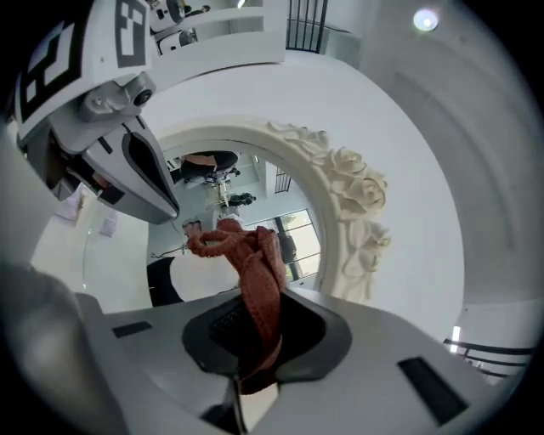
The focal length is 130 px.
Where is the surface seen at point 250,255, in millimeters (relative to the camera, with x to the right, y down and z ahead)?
(-17, 26, 96)

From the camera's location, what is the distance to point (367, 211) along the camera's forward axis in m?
0.128

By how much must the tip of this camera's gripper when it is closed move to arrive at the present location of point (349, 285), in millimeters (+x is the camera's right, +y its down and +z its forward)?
(87, 12, 6)

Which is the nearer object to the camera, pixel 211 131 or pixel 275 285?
pixel 275 285

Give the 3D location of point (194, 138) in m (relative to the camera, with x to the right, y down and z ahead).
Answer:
(-0.163, -0.174, 0.219)

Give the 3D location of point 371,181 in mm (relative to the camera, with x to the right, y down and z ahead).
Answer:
(121, -49, 129)

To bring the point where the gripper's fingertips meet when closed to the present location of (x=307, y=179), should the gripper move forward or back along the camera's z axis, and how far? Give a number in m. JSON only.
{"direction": "forward", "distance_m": 0.078}

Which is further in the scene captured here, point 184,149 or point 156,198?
point 184,149

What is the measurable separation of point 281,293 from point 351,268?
0.266 ft

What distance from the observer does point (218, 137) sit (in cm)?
21.8

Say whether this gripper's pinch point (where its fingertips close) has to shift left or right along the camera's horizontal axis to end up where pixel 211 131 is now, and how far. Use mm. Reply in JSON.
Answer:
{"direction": "left", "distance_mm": 112}

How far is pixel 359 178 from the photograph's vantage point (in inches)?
5.31

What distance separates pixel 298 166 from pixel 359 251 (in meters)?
0.144

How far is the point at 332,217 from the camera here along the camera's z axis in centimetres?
14.8

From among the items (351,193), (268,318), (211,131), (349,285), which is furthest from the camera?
(211,131)

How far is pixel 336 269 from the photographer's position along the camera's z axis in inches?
4.88

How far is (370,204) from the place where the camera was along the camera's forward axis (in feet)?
0.412

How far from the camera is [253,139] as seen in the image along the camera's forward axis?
8.12 inches

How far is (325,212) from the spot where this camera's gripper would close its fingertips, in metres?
0.114

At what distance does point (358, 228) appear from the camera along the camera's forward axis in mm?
128

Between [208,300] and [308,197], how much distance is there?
183 millimetres

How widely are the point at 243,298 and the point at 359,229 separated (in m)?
0.133

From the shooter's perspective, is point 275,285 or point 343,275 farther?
point 343,275

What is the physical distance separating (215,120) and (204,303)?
11.67 inches

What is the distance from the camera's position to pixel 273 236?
0.104m

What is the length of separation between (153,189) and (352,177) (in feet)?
0.693

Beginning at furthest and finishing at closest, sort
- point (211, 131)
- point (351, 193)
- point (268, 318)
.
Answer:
1. point (211, 131)
2. point (351, 193)
3. point (268, 318)
